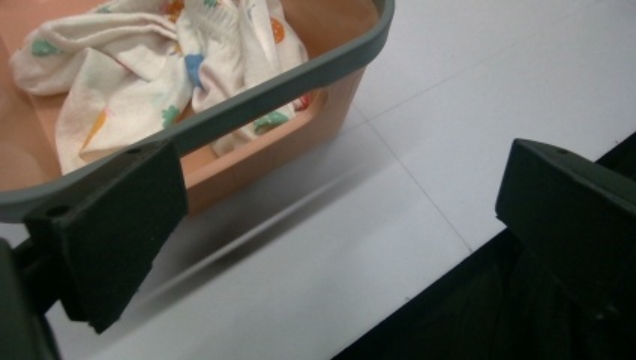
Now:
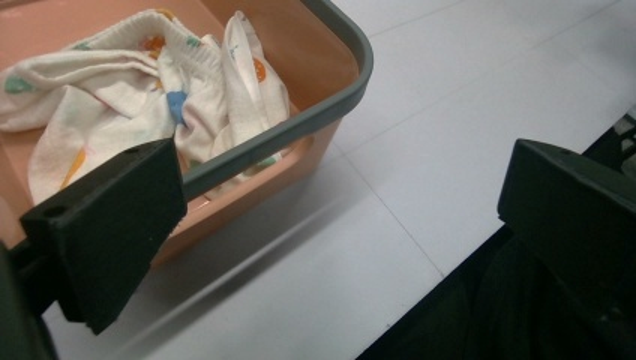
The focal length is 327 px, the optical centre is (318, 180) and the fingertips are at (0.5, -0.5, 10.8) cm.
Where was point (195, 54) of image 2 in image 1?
[212, 14]
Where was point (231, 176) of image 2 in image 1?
[236, 127]
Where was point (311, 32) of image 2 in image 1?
out of view
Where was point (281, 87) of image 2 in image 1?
[299, 47]
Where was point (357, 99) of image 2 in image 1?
[378, 48]
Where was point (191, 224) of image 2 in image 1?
[200, 180]
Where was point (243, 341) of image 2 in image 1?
[256, 303]
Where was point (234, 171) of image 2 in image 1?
[239, 122]
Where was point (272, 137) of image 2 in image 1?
[278, 84]
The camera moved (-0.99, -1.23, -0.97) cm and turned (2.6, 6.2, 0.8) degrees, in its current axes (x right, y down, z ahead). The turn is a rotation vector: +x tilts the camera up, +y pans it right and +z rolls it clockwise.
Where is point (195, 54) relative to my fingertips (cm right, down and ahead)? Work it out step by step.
Same point in image 1: (212, 14)
Lens distortion: small
Corrected for the turn = (212, 14) rotated by (-2.6, -6.2, -0.8) degrees = (172, 27)
Shift in y = 27 - 54 = -27 px
Pixels from centre = 27 - 180 = -153 px
Depth = (focal length × move down - pixels from centre × move ahead) / shift = (327 × (-1.23) - (-153) × (-0.97)) / (-27) = (-402.21 - 148.41) / (-27) = -550.62 / (-27) = 20.4 cm
Right of the camera = (x - centre x) × depth / focal length = (195 - 318) × 20.4 / 327 = -7.7 cm
Down from the camera = (y - centre y) × depth / focal length = (54 - 180) × 20.4 / 327 = -7.9 cm
Offset = (right, down, depth) - fingertips = (-7.7, -7.9, 20.4) - (0.5, -0.5, 10.8) = (-8.2, -7.4, 9.6) cm
If I closed now, would that point be between the fingertips? no
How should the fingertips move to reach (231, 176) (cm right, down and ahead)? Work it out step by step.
Same point in image 1: (236, 127)
Lens distortion: small
Corrected for the turn = (236, 127) rotated by (-2.6, -6.2, -0.8) degrees = (197, 142)
Shift in x = 197 - 231 = -34 px
Pixels from centre = 197 - 318 = -121 px
Depth = (focal length × move right - pixels from centre × move ahead) / shift = (327 × (-0.99) - (-121) × (-0.97)) / (-34) = (-323.73 - 117.37) / (-34) = -441.1 / (-34) = 13.0 cm
Right of the camera = (x - centre x) × depth / focal length = (231 - 318) × 13.0 / 327 = -3.5 cm
Down from the camera = (y - centre y) × depth / focal length = (176 - 180) × 13.0 / 327 = -0.2 cm
Offset = (right, down, depth) - fingertips = (-3.5, -0.2, 13.0) - (0.5, -0.5, 10.8) = (-4.0, 0.3, 2.2) cm
If I closed now, would that point be between the fingertips? no
